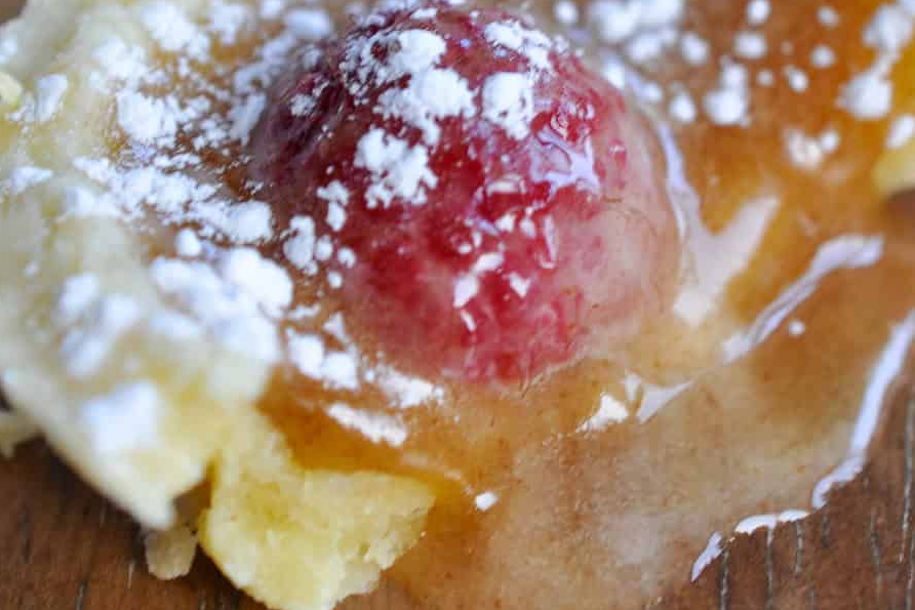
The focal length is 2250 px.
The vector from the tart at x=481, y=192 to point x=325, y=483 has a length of 1.5 centimeters.
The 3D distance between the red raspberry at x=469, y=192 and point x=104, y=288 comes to 1.7 centimeters.
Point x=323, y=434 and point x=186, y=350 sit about 0.8 centimeters from each other.
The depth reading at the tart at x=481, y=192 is 10.2 centimeters.
